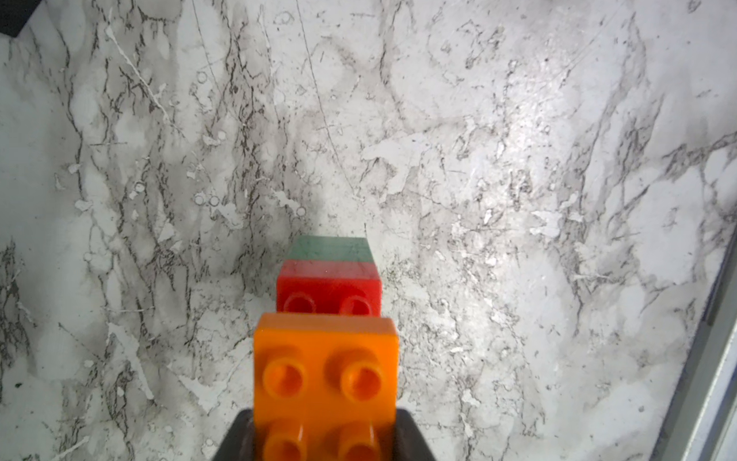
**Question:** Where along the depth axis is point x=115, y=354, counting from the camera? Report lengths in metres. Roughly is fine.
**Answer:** 0.19

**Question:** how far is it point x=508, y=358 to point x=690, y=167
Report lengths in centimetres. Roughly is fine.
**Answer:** 13

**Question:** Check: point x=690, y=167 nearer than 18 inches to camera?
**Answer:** Yes

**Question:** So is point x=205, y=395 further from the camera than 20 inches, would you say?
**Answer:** No

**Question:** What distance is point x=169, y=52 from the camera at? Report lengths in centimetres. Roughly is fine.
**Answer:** 16

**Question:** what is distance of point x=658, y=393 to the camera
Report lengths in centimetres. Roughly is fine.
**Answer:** 24

